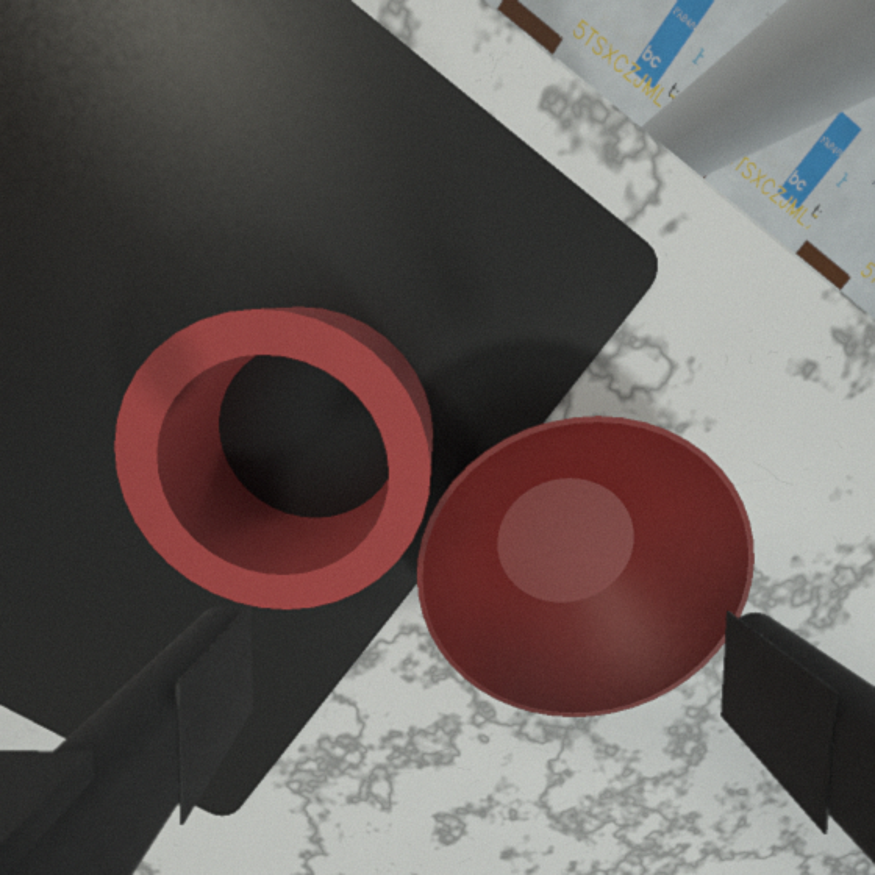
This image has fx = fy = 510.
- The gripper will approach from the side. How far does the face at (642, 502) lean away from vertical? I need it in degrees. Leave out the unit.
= 49
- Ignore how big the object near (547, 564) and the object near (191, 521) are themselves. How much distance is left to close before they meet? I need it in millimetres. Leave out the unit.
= 4
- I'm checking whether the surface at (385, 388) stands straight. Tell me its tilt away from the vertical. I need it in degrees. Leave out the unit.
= 90
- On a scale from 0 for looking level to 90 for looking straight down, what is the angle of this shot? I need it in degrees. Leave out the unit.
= 75
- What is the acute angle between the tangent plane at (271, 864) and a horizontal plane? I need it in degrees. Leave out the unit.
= 0
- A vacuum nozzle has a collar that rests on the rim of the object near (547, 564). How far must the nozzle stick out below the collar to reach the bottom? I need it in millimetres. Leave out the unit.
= 30
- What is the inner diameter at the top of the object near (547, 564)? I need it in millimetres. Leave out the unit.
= 120
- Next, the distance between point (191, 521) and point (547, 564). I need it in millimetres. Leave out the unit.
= 143
